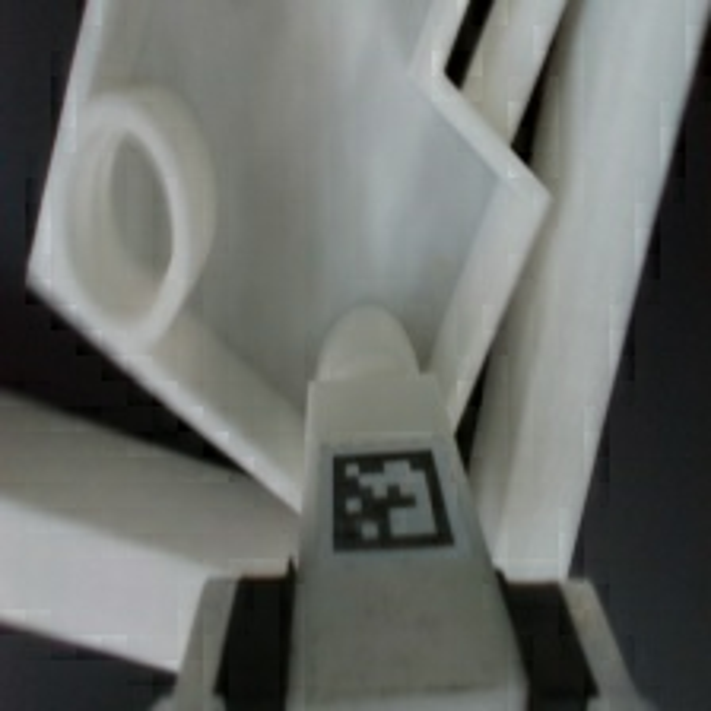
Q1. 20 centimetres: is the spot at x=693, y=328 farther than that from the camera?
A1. No

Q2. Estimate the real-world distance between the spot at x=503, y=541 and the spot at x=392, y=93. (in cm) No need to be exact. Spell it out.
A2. Seven centimetres

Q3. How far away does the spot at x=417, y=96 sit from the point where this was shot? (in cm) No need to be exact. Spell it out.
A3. Fourteen centimetres

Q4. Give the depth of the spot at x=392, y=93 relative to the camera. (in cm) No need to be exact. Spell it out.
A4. Fourteen centimetres

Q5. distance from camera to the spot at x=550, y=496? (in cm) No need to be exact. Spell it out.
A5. Thirteen centimetres

